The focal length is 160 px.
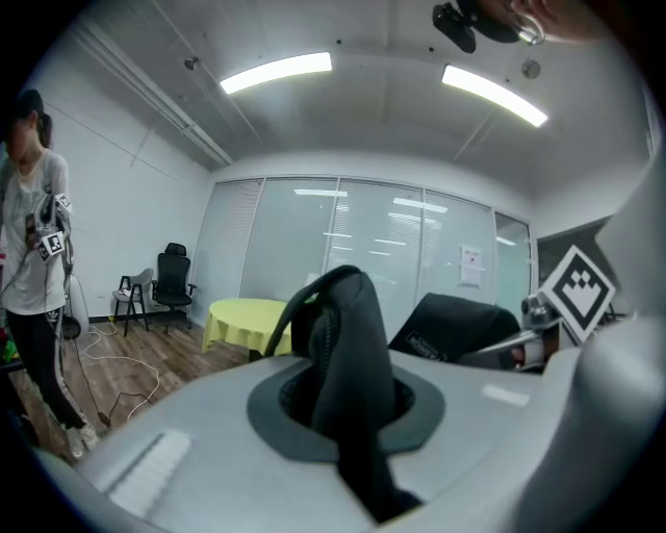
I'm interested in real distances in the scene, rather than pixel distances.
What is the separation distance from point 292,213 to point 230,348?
1961 millimetres

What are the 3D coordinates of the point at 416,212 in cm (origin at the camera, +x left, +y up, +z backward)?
(-105.4, 68.3, -183.0)

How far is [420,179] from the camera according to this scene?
186.0 cm

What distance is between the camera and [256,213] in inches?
81.89

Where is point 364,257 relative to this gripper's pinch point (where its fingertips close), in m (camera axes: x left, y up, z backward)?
(-0.348, 0.151, -1.727)

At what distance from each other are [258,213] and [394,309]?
2.225 meters

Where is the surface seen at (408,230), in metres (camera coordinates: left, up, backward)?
(-0.913, 0.438, -1.816)

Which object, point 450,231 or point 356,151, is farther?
point 356,151

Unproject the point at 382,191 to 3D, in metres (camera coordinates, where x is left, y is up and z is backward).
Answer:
(-0.631, 0.993, -1.916)

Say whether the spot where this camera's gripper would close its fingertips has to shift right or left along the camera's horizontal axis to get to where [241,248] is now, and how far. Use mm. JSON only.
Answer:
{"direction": "left", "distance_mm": 1323}

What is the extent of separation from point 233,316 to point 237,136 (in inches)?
131.73

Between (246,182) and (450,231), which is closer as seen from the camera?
(450,231)

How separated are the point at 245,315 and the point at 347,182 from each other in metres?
1.961

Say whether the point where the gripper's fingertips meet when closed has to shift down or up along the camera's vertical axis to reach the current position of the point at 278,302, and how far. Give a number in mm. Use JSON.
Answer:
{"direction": "down", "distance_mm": 384}

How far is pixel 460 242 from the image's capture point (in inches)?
67.58

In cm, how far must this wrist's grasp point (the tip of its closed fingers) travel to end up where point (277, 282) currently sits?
195.1

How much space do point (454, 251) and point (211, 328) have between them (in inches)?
100.68

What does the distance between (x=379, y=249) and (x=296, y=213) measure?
3.851 ft

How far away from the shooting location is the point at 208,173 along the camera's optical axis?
2262 mm

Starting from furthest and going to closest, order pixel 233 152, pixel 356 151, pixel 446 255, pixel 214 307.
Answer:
1. pixel 233 152
2. pixel 356 151
3. pixel 446 255
4. pixel 214 307

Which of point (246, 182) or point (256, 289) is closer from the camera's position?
point (256, 289)

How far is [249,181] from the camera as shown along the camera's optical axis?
2.191 metres

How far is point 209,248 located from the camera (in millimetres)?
2124

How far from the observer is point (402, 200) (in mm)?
1872

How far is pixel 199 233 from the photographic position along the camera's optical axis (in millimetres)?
2198

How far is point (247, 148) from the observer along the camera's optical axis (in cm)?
230.2

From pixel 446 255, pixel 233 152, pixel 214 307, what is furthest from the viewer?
pixel 233 152
